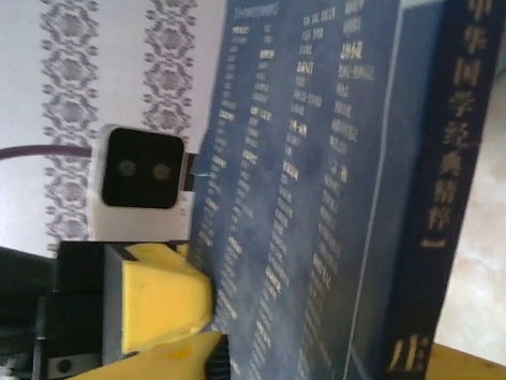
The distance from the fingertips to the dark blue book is 2in.
